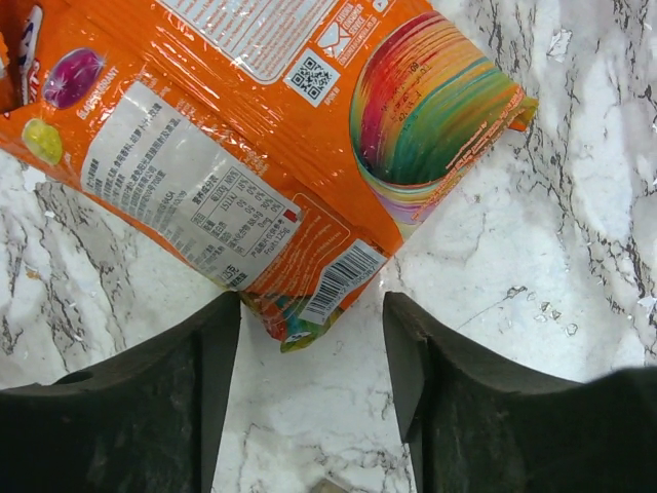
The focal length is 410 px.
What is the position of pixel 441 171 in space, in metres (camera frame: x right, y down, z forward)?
(0.034, -0.023, 0.122)

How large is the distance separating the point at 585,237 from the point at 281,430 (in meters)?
0.16

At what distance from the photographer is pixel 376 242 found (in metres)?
0.13

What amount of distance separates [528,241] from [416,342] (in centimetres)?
10.0

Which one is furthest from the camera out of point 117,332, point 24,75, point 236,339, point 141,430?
point 117,332

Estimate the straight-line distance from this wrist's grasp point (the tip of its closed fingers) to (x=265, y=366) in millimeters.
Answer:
46

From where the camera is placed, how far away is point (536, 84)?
0.506 feet

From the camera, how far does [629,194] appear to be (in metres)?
0.17

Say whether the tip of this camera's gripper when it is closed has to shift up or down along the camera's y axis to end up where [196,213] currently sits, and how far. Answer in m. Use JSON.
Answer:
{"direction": "up", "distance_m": 0.028}

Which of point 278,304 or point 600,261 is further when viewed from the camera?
point 600,261

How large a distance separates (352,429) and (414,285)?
0.07m

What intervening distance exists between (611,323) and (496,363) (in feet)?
0.47

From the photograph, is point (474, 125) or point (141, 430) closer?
point (141, 430)

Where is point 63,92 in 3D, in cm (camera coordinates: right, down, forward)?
(-7.1, -4.1, 10.6)

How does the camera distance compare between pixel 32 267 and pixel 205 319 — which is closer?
pixel 205 319

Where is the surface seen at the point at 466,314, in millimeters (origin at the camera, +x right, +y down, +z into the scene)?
(60, 29, 177)

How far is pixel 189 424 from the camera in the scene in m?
0.09

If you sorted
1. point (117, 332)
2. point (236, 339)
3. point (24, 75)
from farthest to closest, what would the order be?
point (117, 332), point (236, 339), point (24, 75)

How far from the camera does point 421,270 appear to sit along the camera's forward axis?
169 mm

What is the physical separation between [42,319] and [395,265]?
144mm

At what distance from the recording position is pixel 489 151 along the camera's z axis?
0.16m

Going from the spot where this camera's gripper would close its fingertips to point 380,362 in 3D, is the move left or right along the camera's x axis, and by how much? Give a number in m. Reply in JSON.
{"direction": "right", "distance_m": 0.029}

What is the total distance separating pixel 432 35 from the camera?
115 mm

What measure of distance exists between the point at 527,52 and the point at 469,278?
91 millimetres

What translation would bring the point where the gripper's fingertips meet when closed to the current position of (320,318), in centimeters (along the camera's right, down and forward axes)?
(0.3, 0.6, -0.8)

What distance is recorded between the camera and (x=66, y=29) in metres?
0.11

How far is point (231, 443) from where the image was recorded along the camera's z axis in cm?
18.2
